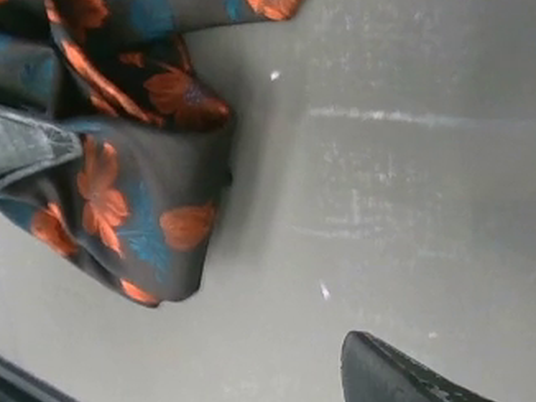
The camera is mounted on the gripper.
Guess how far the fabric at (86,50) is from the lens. About 212 mm
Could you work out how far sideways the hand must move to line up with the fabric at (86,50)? Left 26 mm
